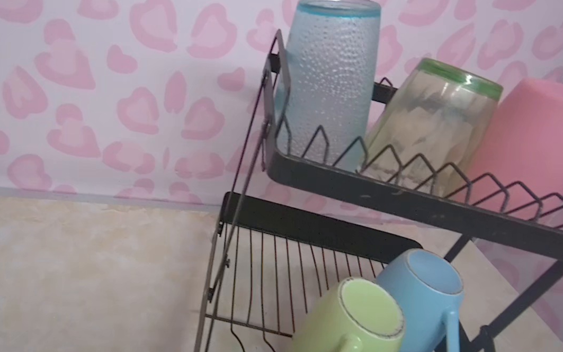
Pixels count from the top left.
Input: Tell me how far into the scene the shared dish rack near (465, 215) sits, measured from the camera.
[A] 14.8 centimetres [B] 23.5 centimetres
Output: [B] 23.5 centimetres
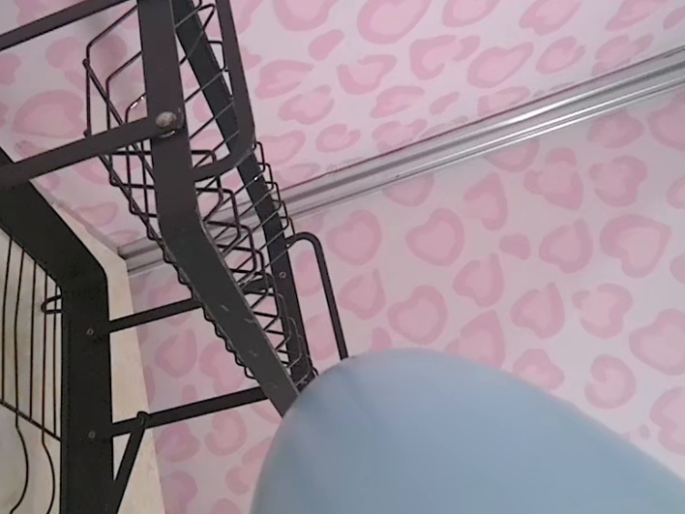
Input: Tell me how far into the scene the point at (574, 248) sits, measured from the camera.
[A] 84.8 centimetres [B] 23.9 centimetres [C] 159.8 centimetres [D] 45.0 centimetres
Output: [A] 84.8 centimetres
